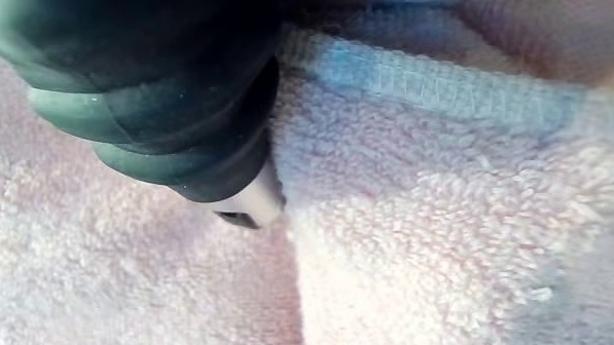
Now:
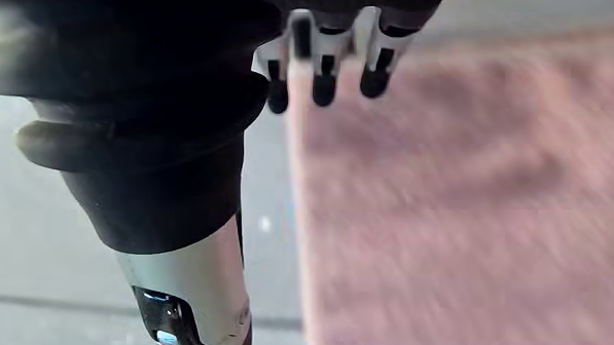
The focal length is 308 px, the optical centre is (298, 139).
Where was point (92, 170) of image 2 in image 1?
on the gripper
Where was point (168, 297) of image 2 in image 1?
on the gripper
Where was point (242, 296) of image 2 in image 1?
moved
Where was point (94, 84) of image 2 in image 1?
on the gripper
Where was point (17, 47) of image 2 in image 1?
moved
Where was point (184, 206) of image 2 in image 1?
on the gripper
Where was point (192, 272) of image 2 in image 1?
moved
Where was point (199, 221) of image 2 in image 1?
on the gripper
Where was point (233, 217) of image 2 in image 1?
on the gripper
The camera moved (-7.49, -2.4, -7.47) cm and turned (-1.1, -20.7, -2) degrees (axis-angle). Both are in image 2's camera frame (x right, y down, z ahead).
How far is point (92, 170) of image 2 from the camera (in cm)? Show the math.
Match in image 1: it moves with the camera, so can't triangulate
Depth by eye ≈ 5.2 cm
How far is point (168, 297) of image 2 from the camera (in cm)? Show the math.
Match in image 1: it moves with the camera, so can't triangulate
Depth by eye ≈ 6.9 cm
